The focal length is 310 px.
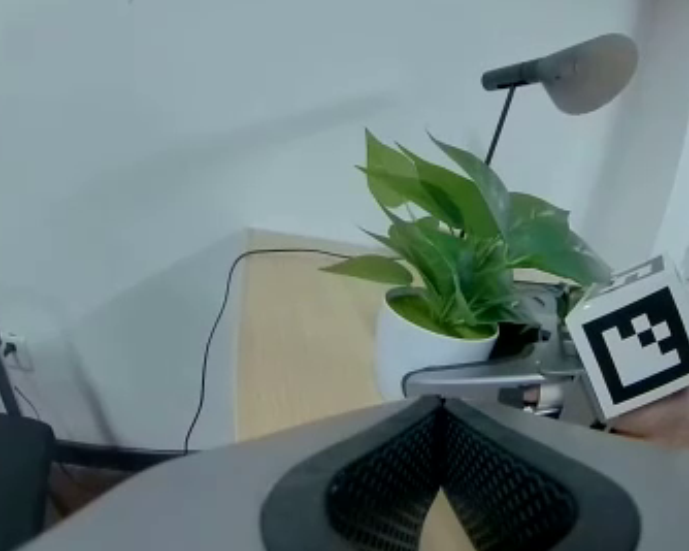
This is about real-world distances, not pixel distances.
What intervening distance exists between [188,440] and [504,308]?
926mm

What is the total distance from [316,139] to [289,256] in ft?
0.88

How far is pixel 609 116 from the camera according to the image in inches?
31.59

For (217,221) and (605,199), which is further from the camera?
(605,199)

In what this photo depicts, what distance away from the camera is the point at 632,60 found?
0.26 metres

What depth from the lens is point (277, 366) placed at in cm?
27.7

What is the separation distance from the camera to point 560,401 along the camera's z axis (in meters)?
0.15

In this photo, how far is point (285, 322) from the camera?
34.8cm

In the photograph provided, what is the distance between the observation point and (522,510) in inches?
2.36

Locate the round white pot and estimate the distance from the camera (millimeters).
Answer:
(428,345), 198 millimeters

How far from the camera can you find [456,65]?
63.2 cm

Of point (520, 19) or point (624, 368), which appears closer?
point (624, 368)

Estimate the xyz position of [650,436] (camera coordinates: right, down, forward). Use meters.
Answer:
(0.176, 0.105, 0.118)

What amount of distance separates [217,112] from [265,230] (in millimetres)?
253

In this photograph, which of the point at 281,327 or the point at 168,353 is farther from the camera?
the point at 168,353

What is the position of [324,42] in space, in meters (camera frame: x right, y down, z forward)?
(-0.065, -0.472, 0.557)

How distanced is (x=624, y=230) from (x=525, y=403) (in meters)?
1.28

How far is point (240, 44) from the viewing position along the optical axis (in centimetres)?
52.5
